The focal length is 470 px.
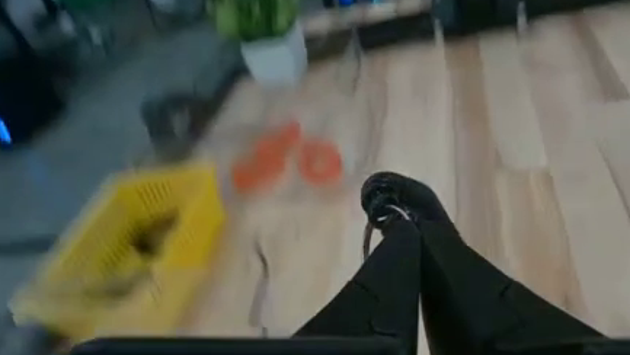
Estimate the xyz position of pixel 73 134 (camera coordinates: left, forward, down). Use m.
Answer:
(1.614, 3.397, -0.294)

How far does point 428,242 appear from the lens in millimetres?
91

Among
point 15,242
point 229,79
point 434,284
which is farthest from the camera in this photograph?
point 15,242

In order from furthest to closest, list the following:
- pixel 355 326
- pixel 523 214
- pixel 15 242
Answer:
pixel 15 242, pixel 523 214, pixel 355 326

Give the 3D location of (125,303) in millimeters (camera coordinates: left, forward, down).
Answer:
(132, 355, 89)

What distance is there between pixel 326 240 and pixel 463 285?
0.343 m

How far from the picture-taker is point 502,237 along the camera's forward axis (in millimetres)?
345

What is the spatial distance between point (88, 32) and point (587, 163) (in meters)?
5.181

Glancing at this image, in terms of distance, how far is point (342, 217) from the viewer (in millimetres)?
429

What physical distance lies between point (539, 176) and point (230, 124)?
0.408 meters

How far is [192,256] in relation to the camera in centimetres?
42.2

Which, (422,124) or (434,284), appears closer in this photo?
(434,284)

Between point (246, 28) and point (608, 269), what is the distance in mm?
499

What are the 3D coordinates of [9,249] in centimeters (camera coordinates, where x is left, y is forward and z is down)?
(145.2, 246.5, 34.3)

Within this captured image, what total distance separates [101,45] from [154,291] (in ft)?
16.331

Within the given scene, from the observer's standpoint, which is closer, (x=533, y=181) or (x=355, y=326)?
(x=355, y=326)

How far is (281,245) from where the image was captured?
1.405ft

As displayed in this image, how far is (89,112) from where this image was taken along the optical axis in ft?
11.934

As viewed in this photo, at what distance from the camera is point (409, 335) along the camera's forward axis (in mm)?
60

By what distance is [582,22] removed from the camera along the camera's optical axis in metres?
0.543

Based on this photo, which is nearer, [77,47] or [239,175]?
[239,175]

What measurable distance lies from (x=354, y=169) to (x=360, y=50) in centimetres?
28.0

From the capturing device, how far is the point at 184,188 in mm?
478
